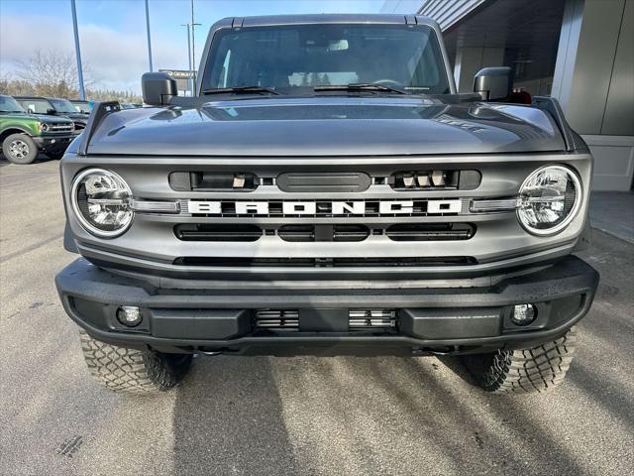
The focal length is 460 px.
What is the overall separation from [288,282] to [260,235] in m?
0.22

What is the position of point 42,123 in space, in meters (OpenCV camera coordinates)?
(-7.76, -3.23, 13.05)

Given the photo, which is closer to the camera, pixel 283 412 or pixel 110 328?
pixel 110 328

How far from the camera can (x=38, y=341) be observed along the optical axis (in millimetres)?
3146

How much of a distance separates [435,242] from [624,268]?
3.90 m

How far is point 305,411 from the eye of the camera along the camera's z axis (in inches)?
95.0

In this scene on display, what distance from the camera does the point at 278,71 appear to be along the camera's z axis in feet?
10.2

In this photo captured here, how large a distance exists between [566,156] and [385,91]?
1.32 meters

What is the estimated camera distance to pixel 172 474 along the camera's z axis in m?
2.01

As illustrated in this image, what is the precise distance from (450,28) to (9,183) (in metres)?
11.9

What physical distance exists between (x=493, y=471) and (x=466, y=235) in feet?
3.45

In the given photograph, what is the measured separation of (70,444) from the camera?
2.18 meters

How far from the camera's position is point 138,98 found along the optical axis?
172 feet

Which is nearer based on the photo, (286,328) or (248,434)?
(286,328)

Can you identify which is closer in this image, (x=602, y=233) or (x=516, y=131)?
(x=516, y=131)

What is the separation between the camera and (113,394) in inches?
102

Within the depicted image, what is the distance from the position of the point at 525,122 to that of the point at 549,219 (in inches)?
17.1

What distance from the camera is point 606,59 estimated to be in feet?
26.6

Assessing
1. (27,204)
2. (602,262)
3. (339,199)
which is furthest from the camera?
(27,204)

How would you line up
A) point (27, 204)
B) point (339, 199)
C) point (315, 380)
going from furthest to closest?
point (27, 204) > point (315, 380) > point (339, 199)

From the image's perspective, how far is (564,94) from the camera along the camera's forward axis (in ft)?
27.9

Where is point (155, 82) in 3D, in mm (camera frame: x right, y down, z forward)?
(-1050, -1005, 2998)

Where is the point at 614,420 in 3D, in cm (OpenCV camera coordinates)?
(148, 91, 231)
